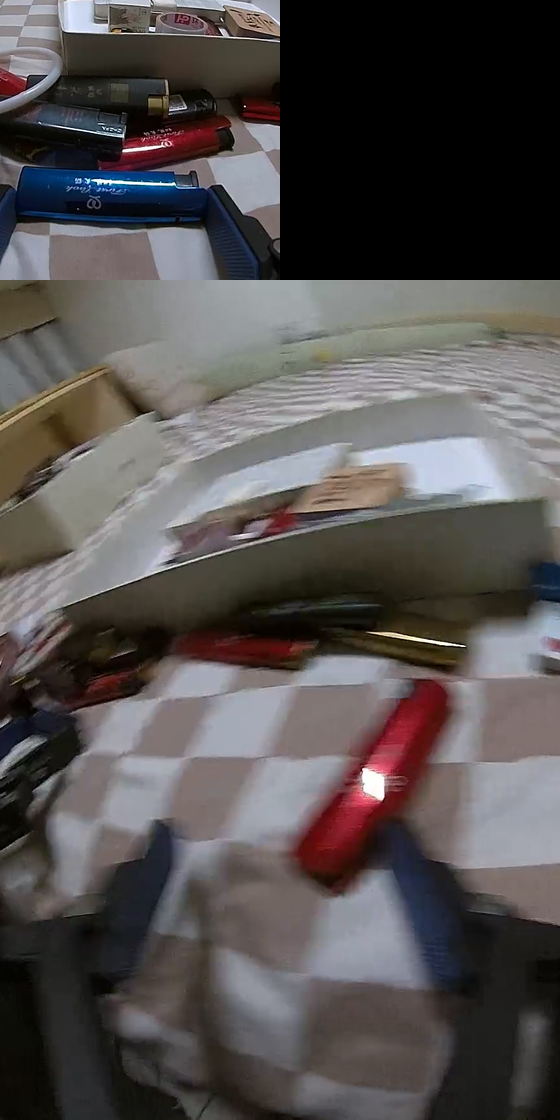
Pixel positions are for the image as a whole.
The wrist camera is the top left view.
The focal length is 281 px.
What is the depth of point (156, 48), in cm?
15.2
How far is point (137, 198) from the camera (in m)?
0.109
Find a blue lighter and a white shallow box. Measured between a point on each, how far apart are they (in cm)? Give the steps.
Blue lighter: at (106, 190), depth ≈ 11.0 cm
White shallow box: at (202, 61), depth ≈ 16.2 cm
Gap in the image plane ≈ 8.6 cm
Depth gap = 16.2 - 11.0 = 5.2 cm
Distance = √(gap in the image plane² + depth gap²) = √(8.6² + 5.2²) = 10.0 cm
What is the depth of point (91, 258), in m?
0.095
